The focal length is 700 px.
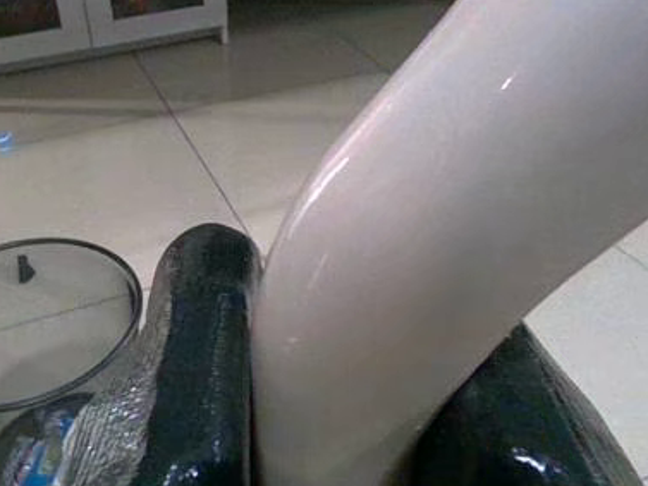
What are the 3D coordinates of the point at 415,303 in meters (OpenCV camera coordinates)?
(0.007, 0.005, 0.058)

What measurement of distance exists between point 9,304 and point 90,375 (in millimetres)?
198

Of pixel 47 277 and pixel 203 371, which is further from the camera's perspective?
pixel 47 277

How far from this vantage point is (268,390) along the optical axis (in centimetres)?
6.4

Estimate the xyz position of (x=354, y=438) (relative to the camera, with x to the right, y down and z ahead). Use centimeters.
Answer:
(0.3, 1.8, 6.6)

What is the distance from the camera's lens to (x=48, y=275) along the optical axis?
0.757 metres

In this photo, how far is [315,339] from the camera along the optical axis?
0.061 meters

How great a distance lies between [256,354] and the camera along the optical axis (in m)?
0.065

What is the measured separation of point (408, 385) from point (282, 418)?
0.012 metres

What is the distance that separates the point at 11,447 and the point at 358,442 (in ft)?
2.167

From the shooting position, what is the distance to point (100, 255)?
730 mm

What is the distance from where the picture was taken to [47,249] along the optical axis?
2.425 ft

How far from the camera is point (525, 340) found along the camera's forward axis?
0.068 m

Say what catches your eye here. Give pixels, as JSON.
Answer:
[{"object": "white dustpan handle", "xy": [490, 158]}]

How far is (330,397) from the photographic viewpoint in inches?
2.47

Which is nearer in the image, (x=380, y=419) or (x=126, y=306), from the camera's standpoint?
(x=380, y=419)

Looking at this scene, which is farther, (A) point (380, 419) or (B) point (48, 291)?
(B) point (48, 291)
